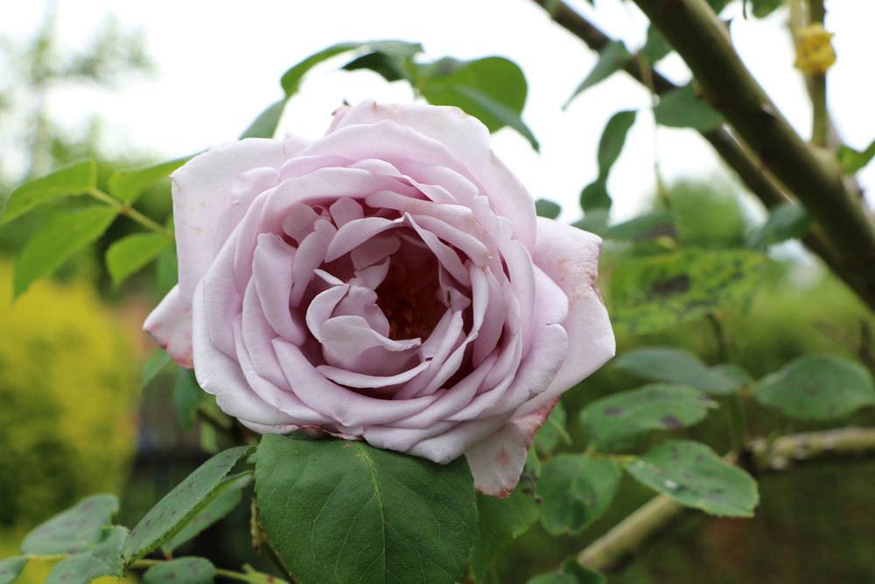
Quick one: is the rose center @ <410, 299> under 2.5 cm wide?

yep

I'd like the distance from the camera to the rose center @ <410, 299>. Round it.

0.24 m

